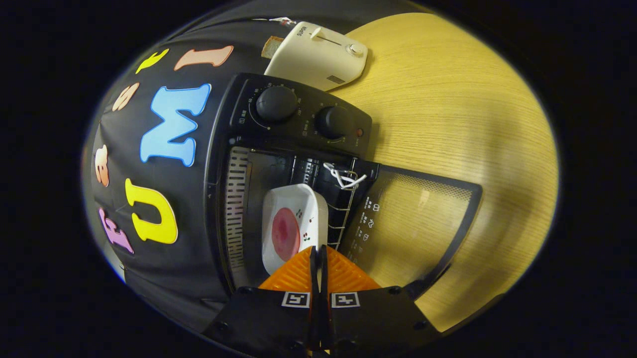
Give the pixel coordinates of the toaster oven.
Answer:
[234, 164]

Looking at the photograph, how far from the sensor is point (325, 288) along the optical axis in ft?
0.238

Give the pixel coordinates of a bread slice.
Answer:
(271, 47)

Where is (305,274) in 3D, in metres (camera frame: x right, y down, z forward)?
(-0.012, 0.072, 0.091)

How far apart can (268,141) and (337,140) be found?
6.8cm

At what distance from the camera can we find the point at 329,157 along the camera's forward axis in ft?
0.540

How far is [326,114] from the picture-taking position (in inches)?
5.28

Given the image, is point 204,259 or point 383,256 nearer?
point 383,256

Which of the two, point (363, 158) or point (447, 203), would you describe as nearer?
point (447, 203)

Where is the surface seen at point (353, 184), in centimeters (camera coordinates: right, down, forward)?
(2.8, 0.3, 14.6)

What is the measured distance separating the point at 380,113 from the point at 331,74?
0.125 m

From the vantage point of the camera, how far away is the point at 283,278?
0.084m

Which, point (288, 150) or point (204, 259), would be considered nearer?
point (288, 150)

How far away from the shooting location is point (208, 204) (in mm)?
111

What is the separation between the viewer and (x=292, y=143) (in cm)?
13.7

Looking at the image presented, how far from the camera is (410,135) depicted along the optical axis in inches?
5.92

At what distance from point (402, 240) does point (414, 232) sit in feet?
0.056

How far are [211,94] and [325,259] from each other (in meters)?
0.714

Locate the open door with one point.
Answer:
[413,223]

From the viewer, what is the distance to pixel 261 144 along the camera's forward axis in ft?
0.406
